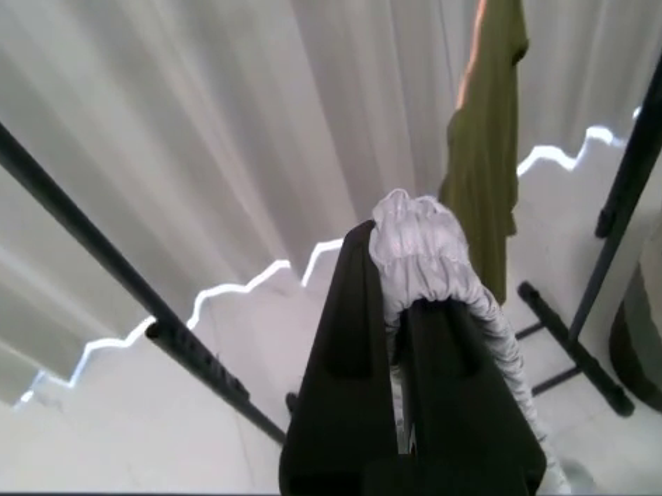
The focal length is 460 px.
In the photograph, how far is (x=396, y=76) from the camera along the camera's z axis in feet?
3.693

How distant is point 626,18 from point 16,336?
1930 mm

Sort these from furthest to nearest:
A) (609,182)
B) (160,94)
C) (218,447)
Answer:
1. (609,182)
2. (218,447)
3. (160,94)

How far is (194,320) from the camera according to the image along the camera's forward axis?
1.485 m

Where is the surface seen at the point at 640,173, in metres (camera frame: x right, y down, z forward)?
(0.477, -0.116, 0.673)

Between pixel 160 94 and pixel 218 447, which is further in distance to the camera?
pixel 218 447

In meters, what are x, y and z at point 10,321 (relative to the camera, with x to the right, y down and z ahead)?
(-0.877, 0.203, 1.252)

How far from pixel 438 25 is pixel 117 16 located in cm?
70.0

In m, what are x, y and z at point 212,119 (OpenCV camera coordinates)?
(-0.272, -0.298, 1.056)

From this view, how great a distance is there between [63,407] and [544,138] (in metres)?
1.775

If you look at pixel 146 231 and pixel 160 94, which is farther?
pixel 146 231

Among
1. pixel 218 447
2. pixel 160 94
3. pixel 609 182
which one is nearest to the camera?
pixel 160 94

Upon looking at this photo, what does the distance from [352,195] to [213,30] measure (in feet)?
2.084

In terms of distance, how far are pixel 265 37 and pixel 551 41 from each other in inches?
32.06

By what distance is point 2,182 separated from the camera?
97.8cm

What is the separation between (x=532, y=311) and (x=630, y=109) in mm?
858

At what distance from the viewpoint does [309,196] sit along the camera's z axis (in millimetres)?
1334

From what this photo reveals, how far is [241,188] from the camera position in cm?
123.1

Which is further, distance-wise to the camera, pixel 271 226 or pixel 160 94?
pixel 271 226

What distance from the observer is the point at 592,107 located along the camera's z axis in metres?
1.439

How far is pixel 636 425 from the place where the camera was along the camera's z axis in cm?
99.7

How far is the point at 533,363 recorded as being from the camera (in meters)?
1.132

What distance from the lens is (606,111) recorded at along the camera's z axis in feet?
4.853
